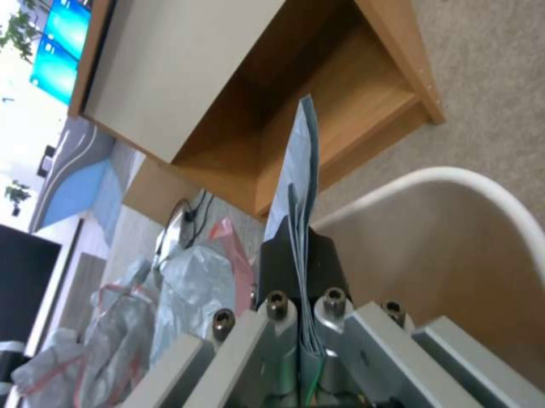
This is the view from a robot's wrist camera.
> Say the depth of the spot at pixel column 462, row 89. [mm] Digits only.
433
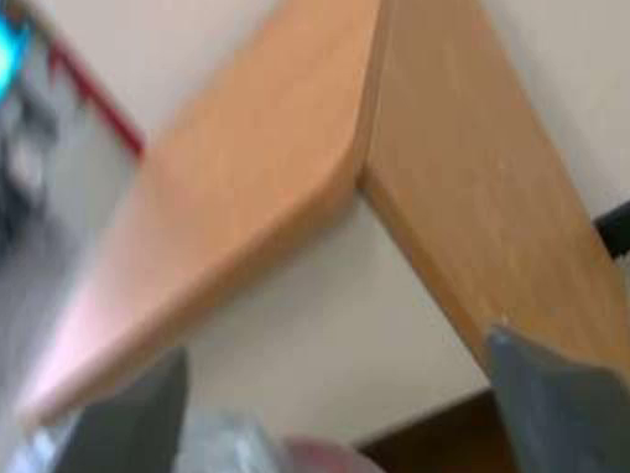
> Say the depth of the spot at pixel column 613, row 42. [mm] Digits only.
664
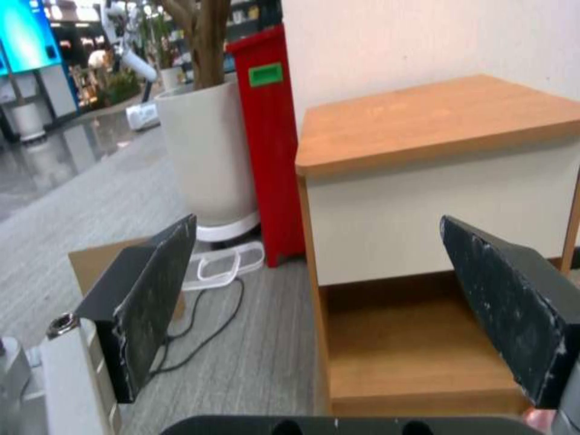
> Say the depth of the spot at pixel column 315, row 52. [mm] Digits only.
693
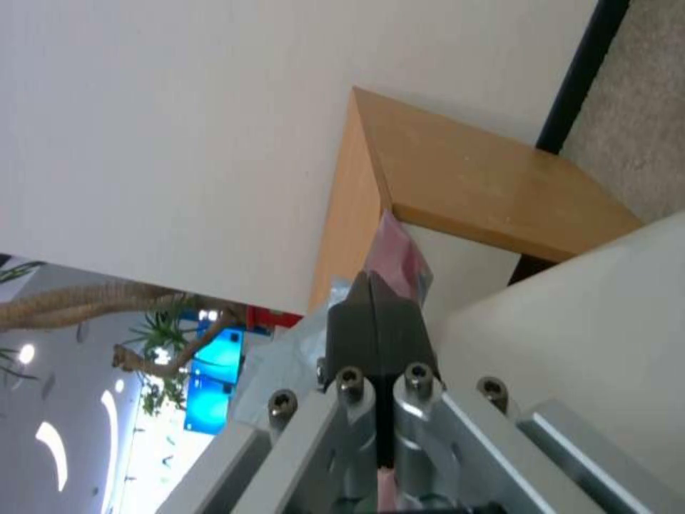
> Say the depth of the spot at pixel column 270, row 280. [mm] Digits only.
794
